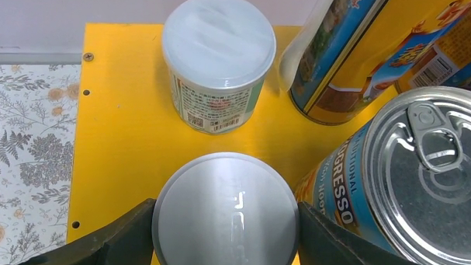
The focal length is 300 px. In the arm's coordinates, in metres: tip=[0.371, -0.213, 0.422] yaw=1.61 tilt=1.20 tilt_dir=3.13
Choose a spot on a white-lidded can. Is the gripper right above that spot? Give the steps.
White-lidded can: at (218, 40)
Where the gripper would land: (223, 205)
Offset right in the picture ≈ -0.004 m
Offset up in the picture ≈ 0.097 m
Picture right, in the arm's axes = (cos(yaw), sin(yaw)) = (cos(1.61), sin(1.61)) = (-0.039, 0.999)
Picture up, in the arm's axes = (-sin(yaw), cos(yaw)) = (-0.999, -0.039)
Move = offset right × picture right + offset up × picture up = -0.004 × (-0.039, 0.999) + 0.097 × (-0.999, -0.039) = (-0.097, -0.008) m
Goal = tip + move = (0.371, -0.213) + (-0.097, -0.008) = (0.274, -0.221) m
Length of the move = √((-0.097)² + (-0.008)²) = 0.097 m
Lined up (within 0.02 m)? 0.097 ≥ 0.02, so no
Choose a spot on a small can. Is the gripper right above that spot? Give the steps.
Small can: at (399, 183)
Where the gripper would land: (223, 205)
Offset right in the picture ≈ 0.065 m
Offset up in the picture ≈ 0.001 m
Picture right, in the arm's axes = (cos(yaw), sin(yaw)) = (cos(1.61), sin(1.61)) = (-0.039, 0.999)
Picture up, in the arm's axes = (-sin(yaw), cos(yaw)) = (-0.999, -0.039)
Move = offset right × picture right + offset up × picture up = 0.065 × (-0.039, 0.999) + 0.001 × (-0.999, -0.039) = (-0.004, 0.065) m
Goal = tip + move = (0.371, -0.213) + (-0.004, 0.065) = (0.367, -0.148) m
Length of the move = √((-0.004)² + 0.065²) = 0.065 m
Lined up (within 0.02 m)? 0.065 ≥ 0.02, so no
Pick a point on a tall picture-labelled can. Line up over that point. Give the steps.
Tall picture-labelled can: at (380, 26)
Where the gripper would land: (223, 205)
Offset right in the picture ≈ 0.073 m
Offset up in the picture ≈ 0.084 m
Picture right, in the arm's axes = (cos(yaw), sin(yaw)) = (cos(1.61), sin(1.61)) = (-0.039, 0.999)
Picture up, in the arm's axes = (-sin(yaw), cos(yaw)) = (-0.999, -0.039)
Move = offset right × picture right + offset up × picture up = 0.073 × (-0.039, 0.999) + 0.084 × (-0.999, -0.039) = (-0.087, 0.070) m
Goal = tip + move = (0.371, -0.213) + (-0.087, 0.070) = (0.284, -0.143) m
Length of the move = √((-0.087)² + 0.070²) = 0.112 m
Lined up before moving (within 0.02 m)? 0.112 ≥ 0.02, so no
